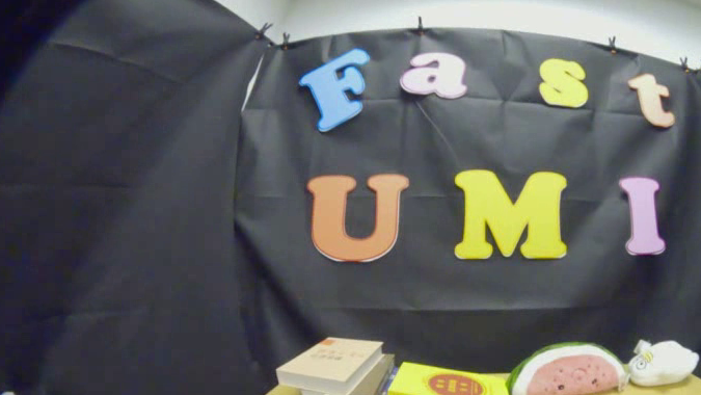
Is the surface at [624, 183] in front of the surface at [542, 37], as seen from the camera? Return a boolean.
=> True
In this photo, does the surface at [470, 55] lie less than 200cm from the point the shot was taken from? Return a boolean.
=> True
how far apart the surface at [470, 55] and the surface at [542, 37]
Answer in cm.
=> 32.5
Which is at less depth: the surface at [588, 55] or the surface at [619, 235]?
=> surface at [619, 235]
